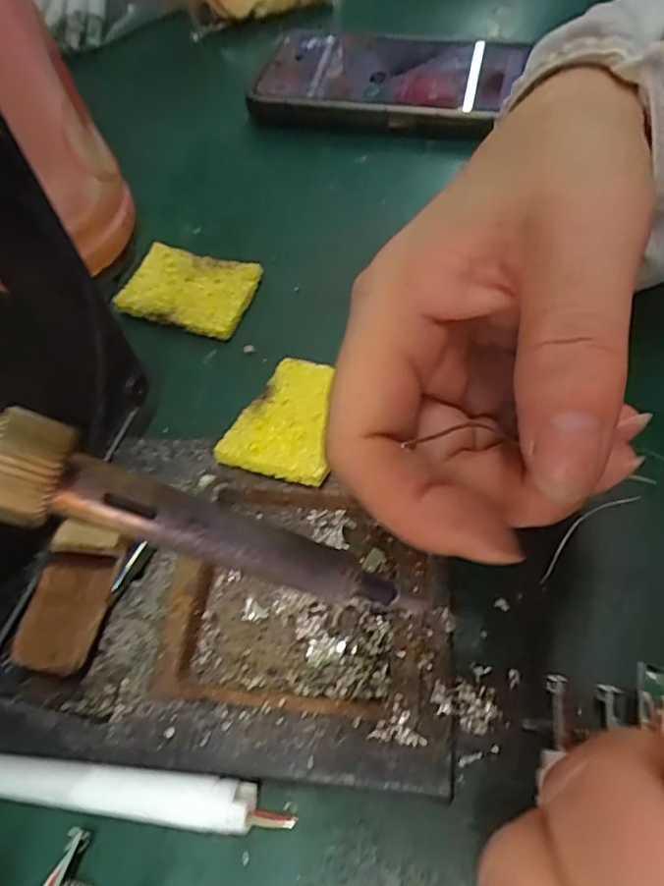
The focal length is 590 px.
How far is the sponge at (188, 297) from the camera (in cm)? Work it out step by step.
Opposite edges: (132, 275), (250, 305)
Actual size ≈ 5.3 cm
Apparent size = sqrt((250 - 132)^2 + (305 - 275)^2) = 122 px
Depth = focal length * actual size / apparent size = 590 * 5.3 / 122 = 25.6 cm
